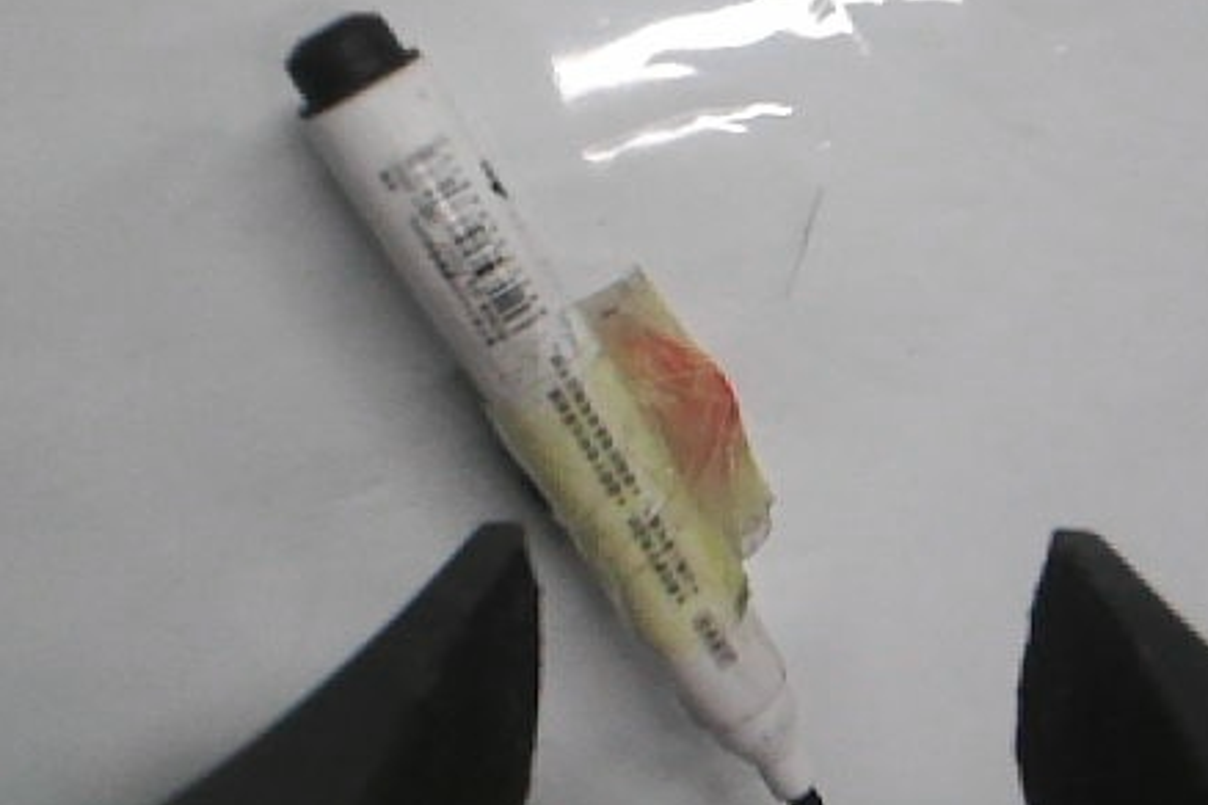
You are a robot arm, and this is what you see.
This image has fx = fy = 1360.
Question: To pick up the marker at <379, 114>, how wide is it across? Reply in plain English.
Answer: The marker at <379, 114>: about 17 mm.

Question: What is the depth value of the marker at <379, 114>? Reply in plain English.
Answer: I'd say 160 mm.

